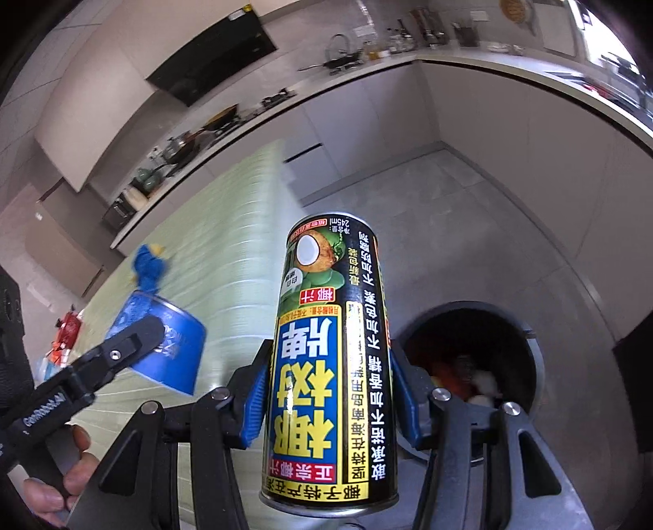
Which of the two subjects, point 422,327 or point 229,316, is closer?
point 229,316

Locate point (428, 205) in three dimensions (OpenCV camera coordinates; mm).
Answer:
(584, -439, 1320)

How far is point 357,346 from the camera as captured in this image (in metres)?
0.081

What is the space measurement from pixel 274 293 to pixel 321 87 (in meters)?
1.499

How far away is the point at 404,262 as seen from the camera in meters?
1.186

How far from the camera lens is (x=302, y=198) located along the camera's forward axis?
1.779 metres

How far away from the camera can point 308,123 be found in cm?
133.7

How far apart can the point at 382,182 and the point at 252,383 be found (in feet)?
5.746

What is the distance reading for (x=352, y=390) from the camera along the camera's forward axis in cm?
7.2

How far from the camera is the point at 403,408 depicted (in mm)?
75

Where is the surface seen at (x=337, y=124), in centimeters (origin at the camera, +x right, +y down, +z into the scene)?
(6.3, -99.2, 136.7)

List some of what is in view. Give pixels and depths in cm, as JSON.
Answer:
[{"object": "can", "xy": [331, 367], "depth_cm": 7.6}]

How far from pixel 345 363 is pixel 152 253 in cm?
43.9

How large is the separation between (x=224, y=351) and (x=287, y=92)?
1776 millimetres

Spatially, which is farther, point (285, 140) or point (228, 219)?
point (285, 140)

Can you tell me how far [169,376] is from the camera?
115mm

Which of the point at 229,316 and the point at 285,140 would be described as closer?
the point at 229,316

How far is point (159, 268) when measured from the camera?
14.42 inches
